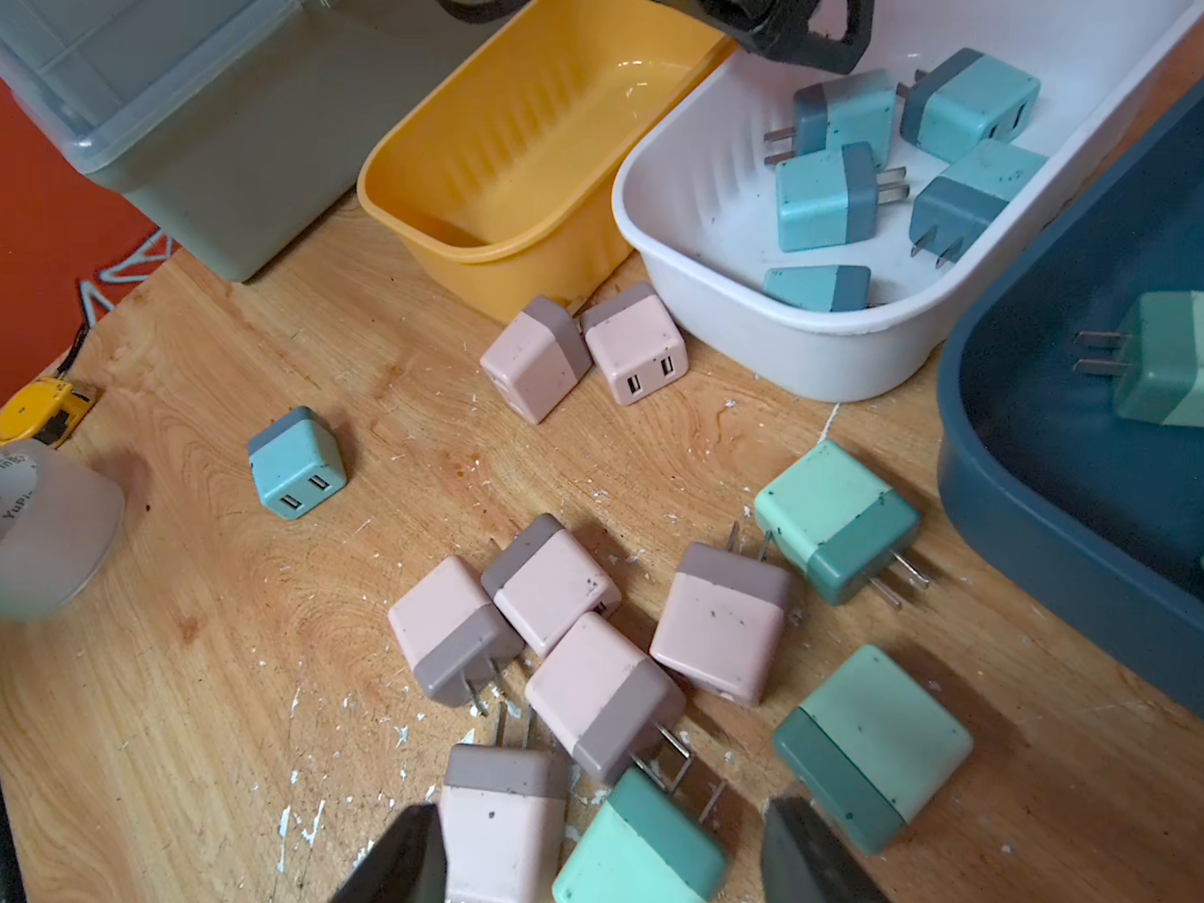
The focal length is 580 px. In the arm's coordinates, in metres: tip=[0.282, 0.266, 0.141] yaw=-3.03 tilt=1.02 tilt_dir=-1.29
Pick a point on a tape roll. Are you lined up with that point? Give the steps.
Tape roll: at (21, 534)
Spot straight below the gripper: (691, 851)
Error right in the image ≈ -0.365 m
Error up in the image ≈ 0.144 m
Image right, in the arm's axes = (cos(yaw), sin(yaw)) = (cos(-3.03), sin(-3.03)) = (-0.994, -0.111)
Image up, in the arm's axes = (-sin(yaw), cos(yaw)) = (0.111, -0.994)
Move = error right * image right + error up * image up = -0.365 * (-0.994, -0.111) + 0.144 * (0.111, -0.994) = (0.379, -0.103) m
Target = tip + move = (0.282, 0.266) + (0.379, -0.103) = (0.661, 0.163) m
Length of the move = sqrt(0.379^2 + (-0.103)^2) = 0.393 m
Lined up (within 0.02 m)? 0.393 >= 0.02, so no
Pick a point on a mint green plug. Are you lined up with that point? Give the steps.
Mint green plug: at (639, 878)
Spot straight below the gripper: (691, 851)
Error right in the image ≈ -0.017 m
Error up in the image ≈ -0.006 m
Image right, in the arm's axes = (cos(yaw), sin(yaw)) = (cos(-3.03), sin(-3.03)) = (-0.994, -0.111)
Image up, in the arm's axes = (-sin(yaw), cos(yaw)) = (0.111, -0.994)
Move = error right * image right + error up * image up = -0.017 * (-0.994, -0.111) + (-0.006) * (0.111, -0.994) = (0.016, 0.008) m
Target = tip + move = (0.282, 0.266) + (0.016, 0.008) = (0.298, 0.274) m
Length of the move = sqrt(0.016^2 + 0.008^2) = 0.018 m
Lined up (within 0.02 m)? 0.018 < 0.02, so yes
